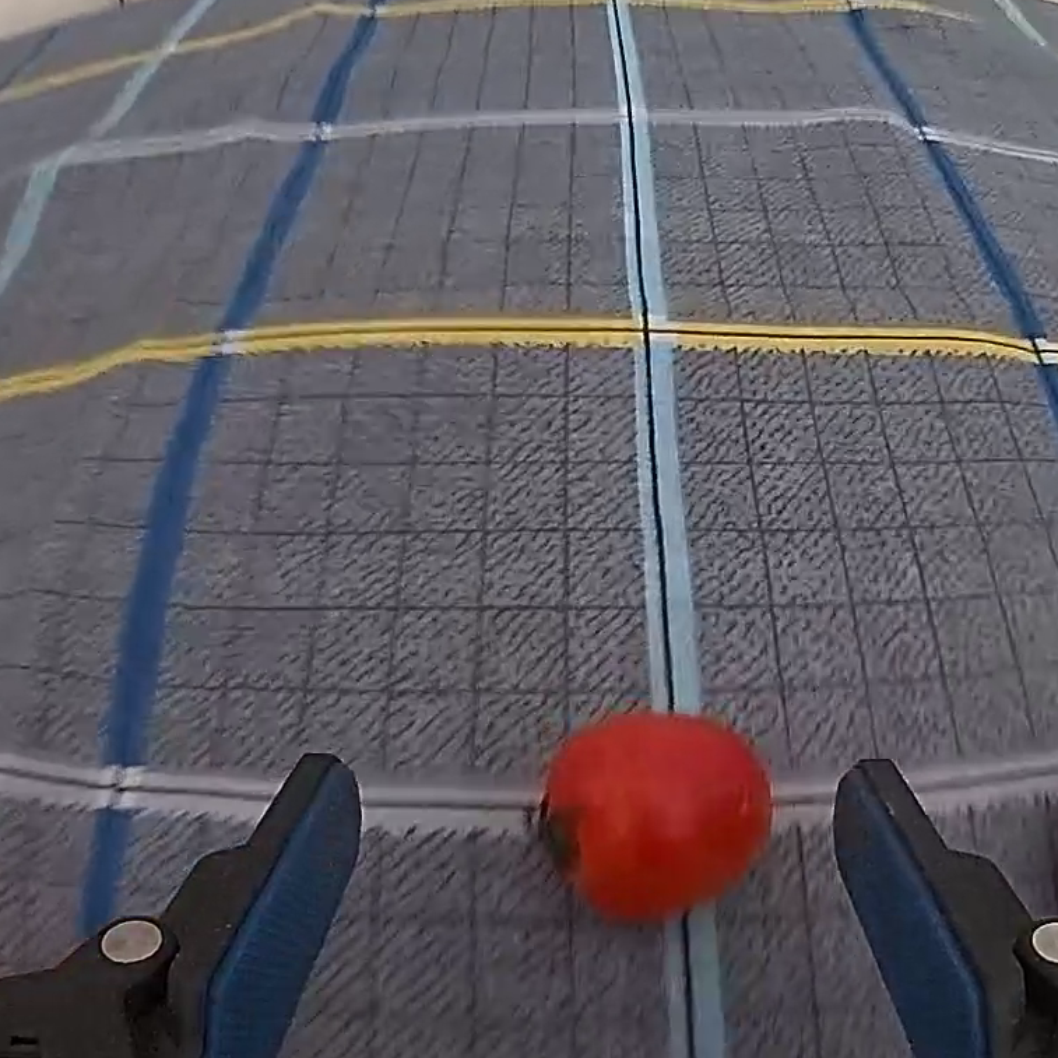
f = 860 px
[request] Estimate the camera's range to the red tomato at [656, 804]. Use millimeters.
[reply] ~115 mm
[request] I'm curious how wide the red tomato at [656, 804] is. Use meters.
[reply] ~0.034 m
